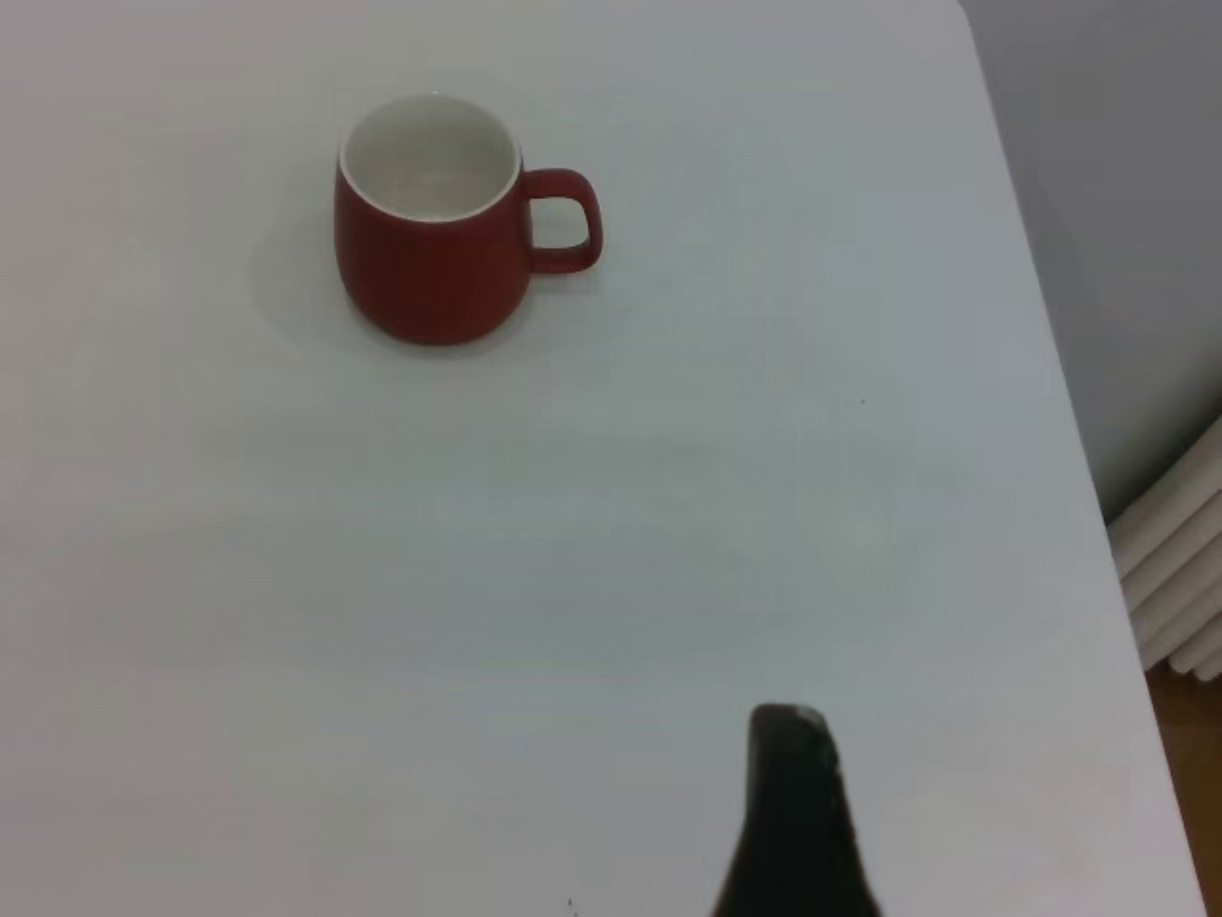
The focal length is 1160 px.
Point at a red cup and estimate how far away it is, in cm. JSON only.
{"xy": [436, 230], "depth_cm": 48.5}
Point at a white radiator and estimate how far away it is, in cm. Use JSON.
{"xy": [1175, 574], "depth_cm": 111.8}
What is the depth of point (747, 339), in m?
0.569
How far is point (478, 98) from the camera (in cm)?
63.6
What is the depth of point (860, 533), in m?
0.519
